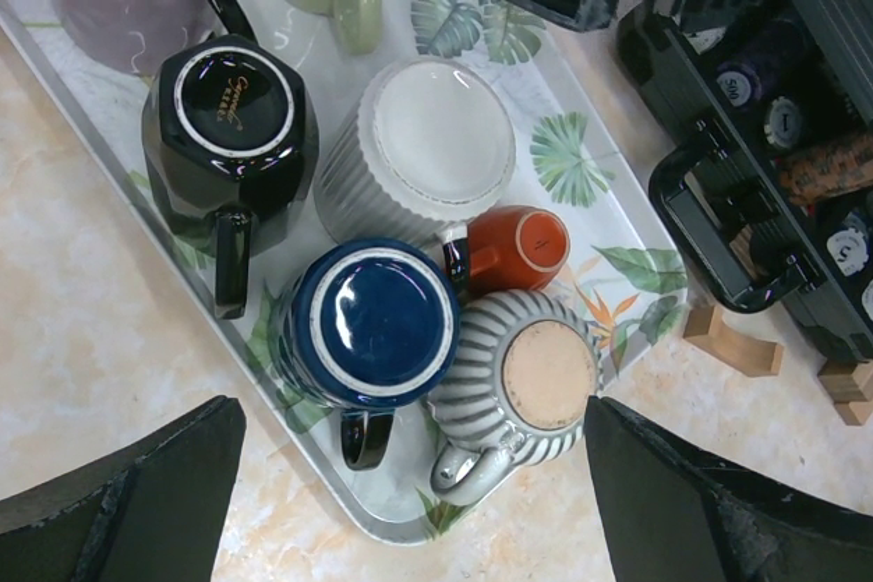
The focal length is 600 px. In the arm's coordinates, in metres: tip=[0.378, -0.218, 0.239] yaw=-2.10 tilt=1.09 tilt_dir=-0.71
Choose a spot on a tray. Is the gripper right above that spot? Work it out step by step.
Tray: pixel (621, 282)
Going straight down, the gripper lands at: (290, 432)
Error right in the image: about 0.239 m
Error up in the image: about 0.112 m
Image right, in the arm's axes = (cos(yaw), sin(yaw)) = (cos(-2.10), sin(-2.10)) = (-0.505, -0.863)
Image up, in the arm's axes = (-sin(yaw), cos(yaw)) = (0.863, -0.505)
Move = error right * image right + error up * image up = 0.239 * (-0.505, -0.863) + 0.112 * (0.863, -0.505) = (-0.024, -0.263) m
New position = tip + move = (0.378, -0.218) + (-0.024, -0.263) = (0.354, -0.481) m
Length of the move = sqrt((-0.024)^2 + (-0.263)^2) = 0.264 m
Lined up (within 0.02 m)? 0.264 >= 0.02, so no
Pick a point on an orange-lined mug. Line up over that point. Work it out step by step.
Orange-lined mug: pixel (518, 237)
Going straight down, the gripper lands at: (290, 432)
Error right in the image: about 0.118 m
Error up in the image: about 0.111 m
Image right, in the arm's axes = (cos(yaw), sin(yaw)) = (cos(-2.10), sin(-2.10)) = (-0.505, -0.863)
Image up, in the arm's axes = (-sin(yaw), cos(yaw)) = (0.863, -0.505)
Move = error right * image right + error up * image up = 0.118 * (-0.505, -0.863) + 0.111 * (0.863, -0.505) = (0.036, -0.158) m
New position = tip + move = (0.378, -0.218) + (0.036, -0.158) = (0.414, -0.376) m
Length of the move = sqrt(0.036^2 + (-0.158)^2) = 0.162 m
Already lined up (within 0.02 m)? 0.162 >= 0.02, so no
